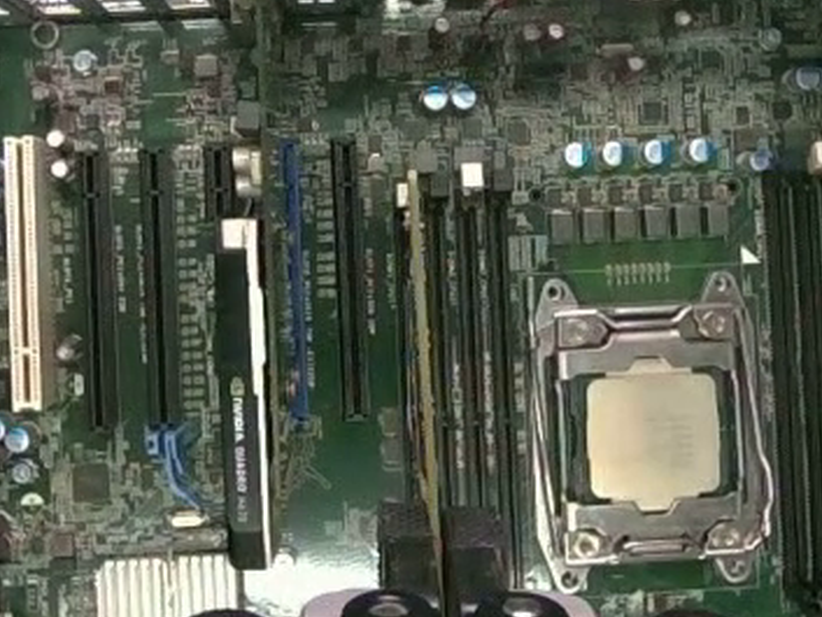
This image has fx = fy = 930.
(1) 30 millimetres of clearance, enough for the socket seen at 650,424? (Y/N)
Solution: N.
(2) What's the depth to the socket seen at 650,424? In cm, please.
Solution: 29.7 centimetres or so.
